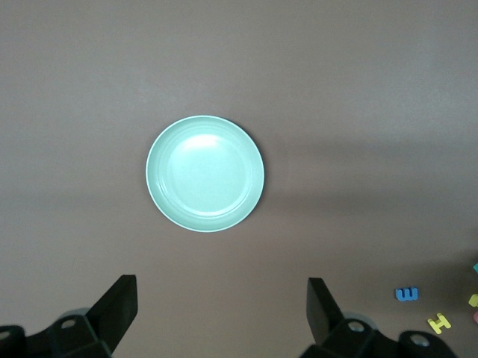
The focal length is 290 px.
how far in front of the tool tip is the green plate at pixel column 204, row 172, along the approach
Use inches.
Approximately 13.7 in
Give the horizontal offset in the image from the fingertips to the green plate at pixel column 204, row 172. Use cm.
Left: 5.5 cm
